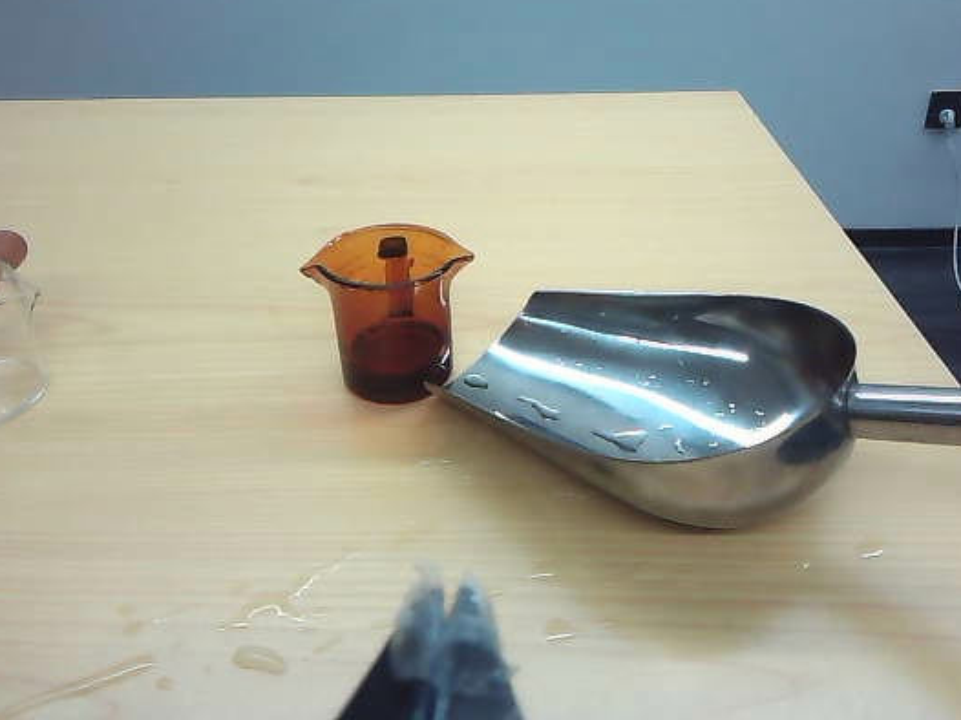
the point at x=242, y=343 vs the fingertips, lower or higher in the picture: Higher.
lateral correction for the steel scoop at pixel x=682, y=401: Right.
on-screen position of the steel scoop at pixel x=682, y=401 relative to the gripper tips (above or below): Above.
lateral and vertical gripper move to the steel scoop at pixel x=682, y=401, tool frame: Right: 66mm; down: 132mm.
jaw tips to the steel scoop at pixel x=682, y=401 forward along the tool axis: 195mm.
